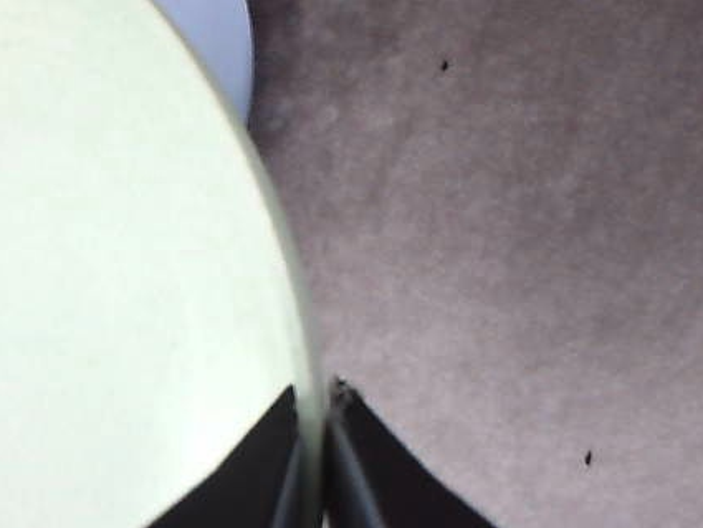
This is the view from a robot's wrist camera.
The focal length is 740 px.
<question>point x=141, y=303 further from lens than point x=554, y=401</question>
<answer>no</answer>
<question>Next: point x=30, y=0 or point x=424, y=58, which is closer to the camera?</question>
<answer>point x=30, y=0</answer>
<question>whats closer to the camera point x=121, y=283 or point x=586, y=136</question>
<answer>point x=121, y=283</answer>
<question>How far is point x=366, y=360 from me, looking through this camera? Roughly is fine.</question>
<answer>approx. 0.33 metres</answer>
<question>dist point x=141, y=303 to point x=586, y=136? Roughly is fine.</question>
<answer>approx. 0.19 metres</answer>
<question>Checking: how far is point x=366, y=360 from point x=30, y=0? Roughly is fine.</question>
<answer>approx. 0.21 metres</answer>
